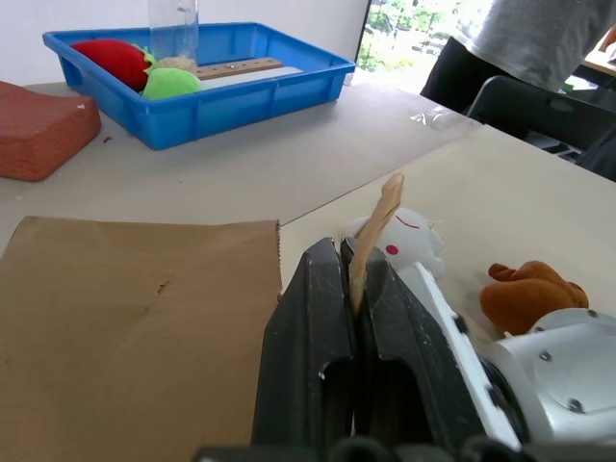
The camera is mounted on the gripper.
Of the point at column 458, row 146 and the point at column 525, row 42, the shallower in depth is the point at column 458, row 146.
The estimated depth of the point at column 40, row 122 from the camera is 33.9 cm.
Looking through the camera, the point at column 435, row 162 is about 51.6 cm away.
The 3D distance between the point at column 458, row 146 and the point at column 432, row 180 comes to 14.3 cm.
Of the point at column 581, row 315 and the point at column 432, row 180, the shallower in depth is the point at column 581, row 315.
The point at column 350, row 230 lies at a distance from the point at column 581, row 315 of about 19.3 cm.
